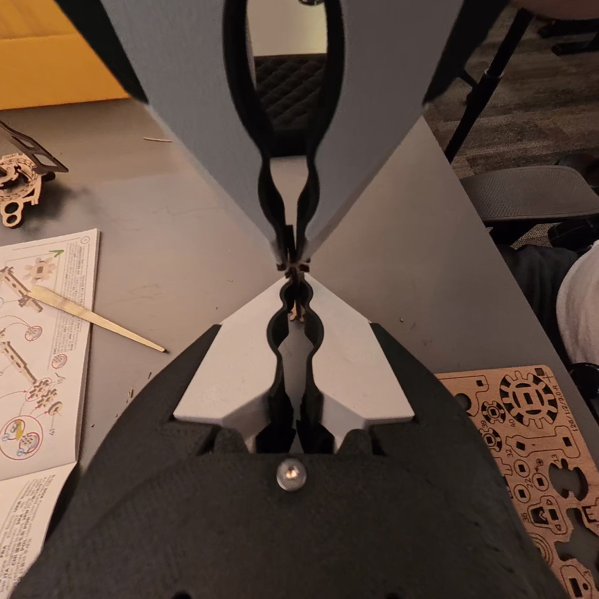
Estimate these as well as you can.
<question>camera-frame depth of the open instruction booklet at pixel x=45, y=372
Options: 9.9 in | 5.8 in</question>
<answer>5.8 in</answer>
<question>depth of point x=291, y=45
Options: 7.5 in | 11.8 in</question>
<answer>11.8 in</answer>
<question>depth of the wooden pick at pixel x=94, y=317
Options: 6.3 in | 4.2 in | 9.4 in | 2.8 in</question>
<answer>6.3 in</answer>
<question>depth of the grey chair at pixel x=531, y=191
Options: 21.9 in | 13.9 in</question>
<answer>13.9 in</answer>
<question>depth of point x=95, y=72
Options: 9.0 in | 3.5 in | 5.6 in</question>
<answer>9.0 in</answer>
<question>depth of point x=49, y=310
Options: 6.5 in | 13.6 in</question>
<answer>6.5 in</answer>
